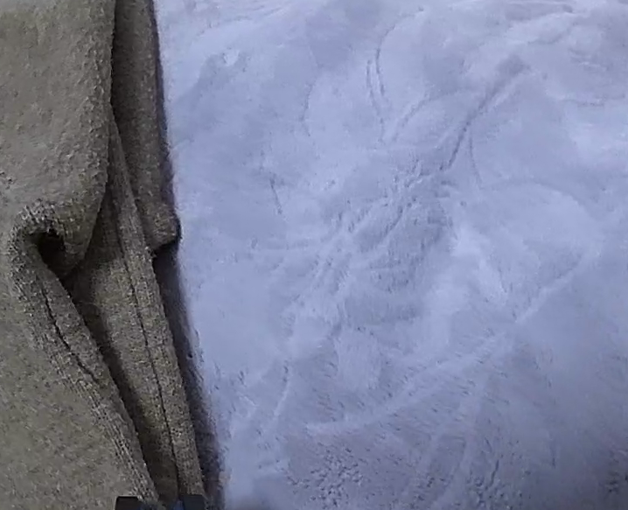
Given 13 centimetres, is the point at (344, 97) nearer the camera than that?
No.
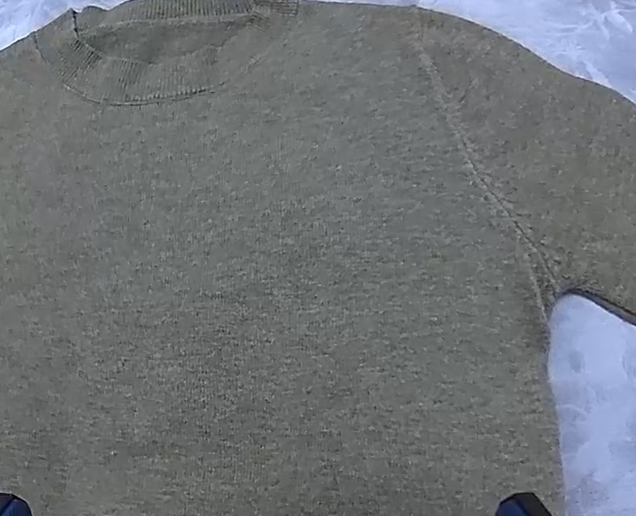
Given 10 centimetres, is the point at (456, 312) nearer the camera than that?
No.
